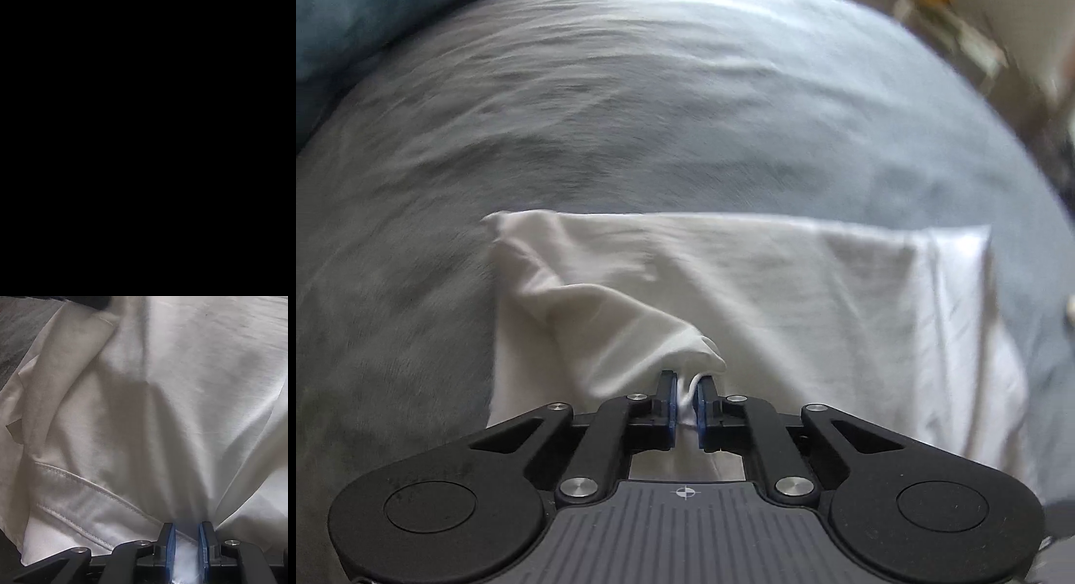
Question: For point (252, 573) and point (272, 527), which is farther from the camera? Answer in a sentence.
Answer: Point (272, 527) is the more distant one.

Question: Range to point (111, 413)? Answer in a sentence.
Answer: It's 196 millimeters away.

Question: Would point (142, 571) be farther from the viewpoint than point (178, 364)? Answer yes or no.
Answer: No

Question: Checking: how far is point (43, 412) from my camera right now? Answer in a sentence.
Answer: I'd say 230 millimeters.

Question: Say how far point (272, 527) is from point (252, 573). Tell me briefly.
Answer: approx 52 millimeters

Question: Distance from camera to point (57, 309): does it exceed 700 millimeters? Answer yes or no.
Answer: No

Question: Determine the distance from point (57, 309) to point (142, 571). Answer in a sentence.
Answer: It comes to 367 millimeters.

